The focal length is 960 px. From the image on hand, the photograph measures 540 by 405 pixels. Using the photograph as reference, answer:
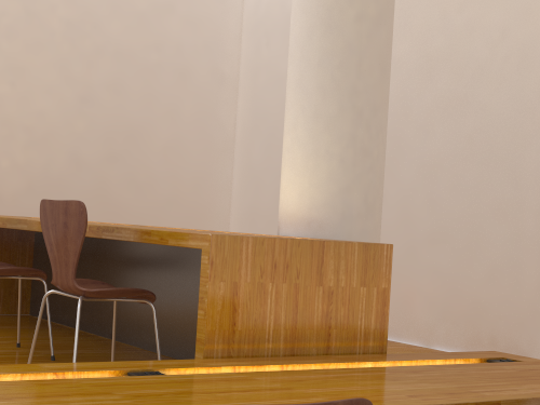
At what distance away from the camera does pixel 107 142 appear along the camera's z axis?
6.73 meters

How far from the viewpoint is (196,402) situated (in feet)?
7.16

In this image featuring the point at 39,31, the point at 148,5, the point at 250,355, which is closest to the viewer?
the point at 250,355

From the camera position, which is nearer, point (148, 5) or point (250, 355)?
point (250, 355)

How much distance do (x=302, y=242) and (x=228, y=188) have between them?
4243 mm

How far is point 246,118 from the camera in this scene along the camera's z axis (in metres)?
7.27

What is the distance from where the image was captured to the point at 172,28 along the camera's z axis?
23.1 ft

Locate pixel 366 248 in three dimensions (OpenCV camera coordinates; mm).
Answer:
(329, 159, 3300)

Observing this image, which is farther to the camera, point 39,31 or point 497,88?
point 39,31

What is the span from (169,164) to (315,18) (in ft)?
10.9

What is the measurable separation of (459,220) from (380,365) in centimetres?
252

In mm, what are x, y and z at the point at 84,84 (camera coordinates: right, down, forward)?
(-1292, -821, 6622)

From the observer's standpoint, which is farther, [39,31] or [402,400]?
[39,31]

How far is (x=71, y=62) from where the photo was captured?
656 centimetres

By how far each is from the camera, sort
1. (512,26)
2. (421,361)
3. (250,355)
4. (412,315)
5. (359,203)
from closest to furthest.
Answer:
(250,355) → (421,361) → (359,203) → (512,26) → (412,315)

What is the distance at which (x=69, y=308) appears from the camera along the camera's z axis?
540cm

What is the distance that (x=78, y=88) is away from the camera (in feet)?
21.6

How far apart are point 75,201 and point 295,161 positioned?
1.04 metres

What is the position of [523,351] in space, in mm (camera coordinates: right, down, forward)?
(1319, 779, 5091)

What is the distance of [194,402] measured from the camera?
2.18 meters

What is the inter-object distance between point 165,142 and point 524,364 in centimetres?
417

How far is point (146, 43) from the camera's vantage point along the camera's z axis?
22.7 ft

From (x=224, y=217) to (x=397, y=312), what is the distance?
6.37ft
